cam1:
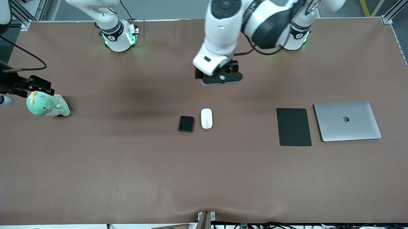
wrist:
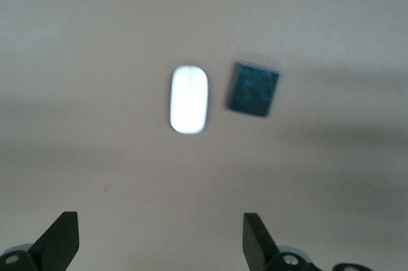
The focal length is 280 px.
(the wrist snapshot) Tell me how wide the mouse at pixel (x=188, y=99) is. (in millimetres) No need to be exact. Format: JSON {"value_mm": 63}
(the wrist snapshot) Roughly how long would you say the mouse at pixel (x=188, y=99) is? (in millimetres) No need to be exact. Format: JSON {"value_mm": 115}
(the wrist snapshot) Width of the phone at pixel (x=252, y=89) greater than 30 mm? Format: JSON {"value": true}
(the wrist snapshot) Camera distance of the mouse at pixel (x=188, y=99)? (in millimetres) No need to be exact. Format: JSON {"value_mm": 468}
